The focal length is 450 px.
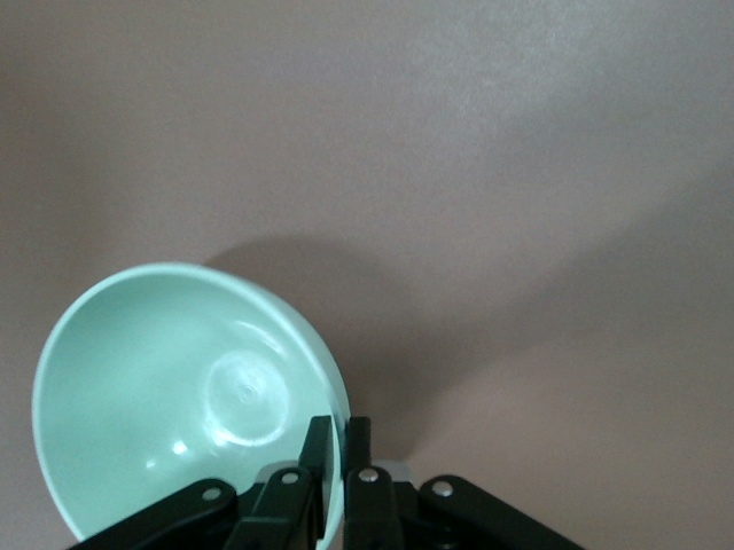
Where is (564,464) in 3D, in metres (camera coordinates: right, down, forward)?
(0.095, 0.092, 0.215)

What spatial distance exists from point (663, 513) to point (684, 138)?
0.586ft

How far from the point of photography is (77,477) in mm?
179

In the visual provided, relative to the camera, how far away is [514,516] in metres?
0.098

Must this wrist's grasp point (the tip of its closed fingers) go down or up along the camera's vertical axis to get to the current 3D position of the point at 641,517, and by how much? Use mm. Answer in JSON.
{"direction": "down", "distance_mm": 59}

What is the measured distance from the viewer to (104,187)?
8.41 inches

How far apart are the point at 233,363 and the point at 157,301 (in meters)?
0.047

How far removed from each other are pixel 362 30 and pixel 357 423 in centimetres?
16.6

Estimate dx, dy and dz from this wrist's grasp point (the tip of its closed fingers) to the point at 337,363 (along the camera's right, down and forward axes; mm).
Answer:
(-5, -17, 53)

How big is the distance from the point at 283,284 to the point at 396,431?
91 mm

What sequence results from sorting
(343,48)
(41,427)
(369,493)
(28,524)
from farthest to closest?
1. (28,524)
2. (343,48)
3. (41,427)
4. (369,493)

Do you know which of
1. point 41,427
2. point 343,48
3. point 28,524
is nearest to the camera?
point 41,427

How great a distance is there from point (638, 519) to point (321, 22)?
0.919ft

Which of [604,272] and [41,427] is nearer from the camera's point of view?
[41,427]

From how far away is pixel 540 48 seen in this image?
192 mm

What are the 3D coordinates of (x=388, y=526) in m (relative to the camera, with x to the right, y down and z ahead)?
(0.004, 0.051, 0.090)

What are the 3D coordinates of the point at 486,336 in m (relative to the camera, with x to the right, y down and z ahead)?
(0.055, 0.028, 0.210)

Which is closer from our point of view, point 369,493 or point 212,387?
point 369,493

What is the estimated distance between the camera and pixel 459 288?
208 mm

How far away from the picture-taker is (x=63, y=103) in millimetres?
209

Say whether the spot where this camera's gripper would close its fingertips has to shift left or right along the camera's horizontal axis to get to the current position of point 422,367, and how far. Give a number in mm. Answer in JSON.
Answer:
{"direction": "right", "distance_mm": 36}

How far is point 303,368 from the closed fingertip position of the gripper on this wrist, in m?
0.044

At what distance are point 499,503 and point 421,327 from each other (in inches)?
4.41

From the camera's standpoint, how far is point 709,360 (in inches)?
8.04

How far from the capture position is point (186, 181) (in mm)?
210

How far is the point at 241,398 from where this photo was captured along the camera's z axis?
0.214 m

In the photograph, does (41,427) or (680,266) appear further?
(680,266)
